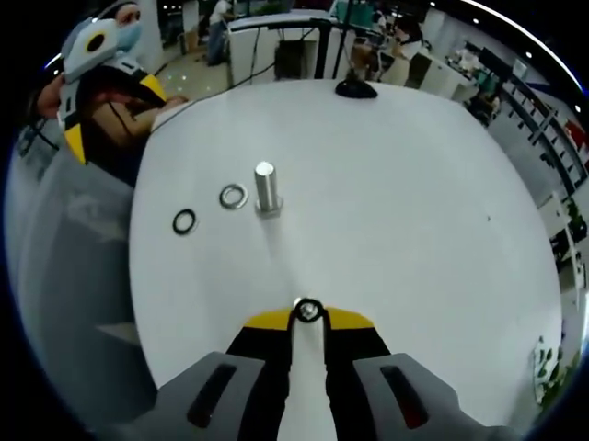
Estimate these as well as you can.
Prompt: depth of the spot at (363, 299)
Roughly is fine. Write numbers in words.
Response: Eighteen centimetres.

Prompt: Checking: how far is the spot at (177, 347) from my camera right now? Roughly is fine. Write numbers in words.
Response: Fourteen centimetres.

Prompt: Measure how far the spot at (366, 277) and the spot at (132, 204) are from each other. Roughly is fine. Write numbers in words.
Response: Thirty-four centimetres.

Prompt: Tell me how far into the scene the spot at (350, 306) sits, measured from the camera. Roughly is fine. Write numbers in words.
Response: Eighteen centimetres.

Prompt: Which of the spot at (444, 280) and the spot at (161, 294) is at the front, depth-wise?
Response: The spot at (161, 294).

Prompt: What distance separates the spot at (132, 204) from the camera? Roughly is fine. Write numbers in words.
Response: Twenty-one centimetres.

Prompt: If I'm looking through this camera, how far away is the spot at (366, 277)? Roughly is fine. Write numbers in words.
Response: Nineteen centimetres.

Prompt: how far between the spot at (350, 306) and the spot at (444, 280)
Roughly is fine. Write numbers in words.
Response: Fourteen centimetres.

